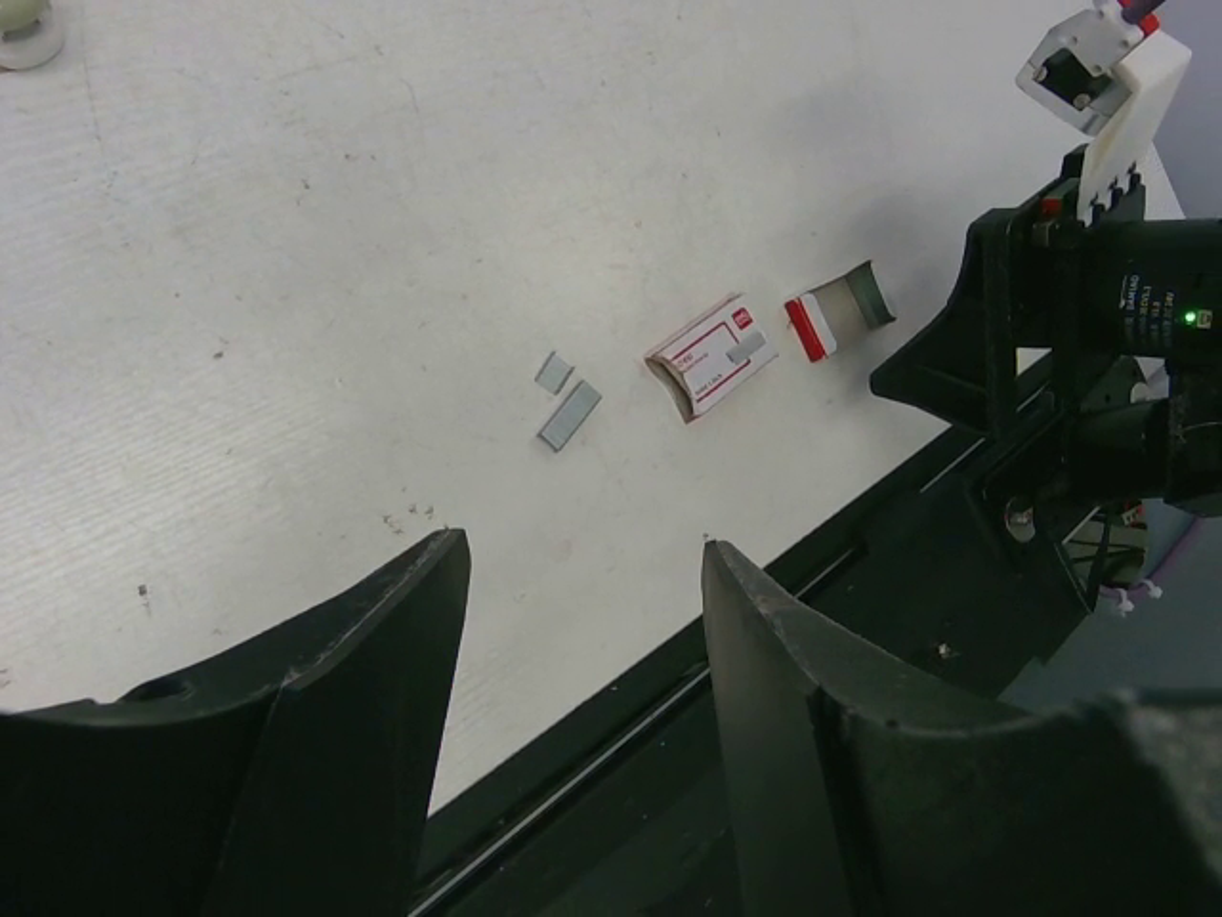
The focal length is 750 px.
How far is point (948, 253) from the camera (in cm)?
48.7
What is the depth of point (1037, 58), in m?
0.287
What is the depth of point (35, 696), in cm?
27.0
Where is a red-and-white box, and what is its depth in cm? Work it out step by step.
Position in the image: (722, 348)
Edges: (689, 323), (734, 388)
Size in pixels = √((734 − 689)² + (388 − 323)²) = 79 px
True size ≈ 4.1 cm
Distance = focal length × true size ÷ size in pixels = 750 × 4.1 ÷ 79 = 38.9 cm
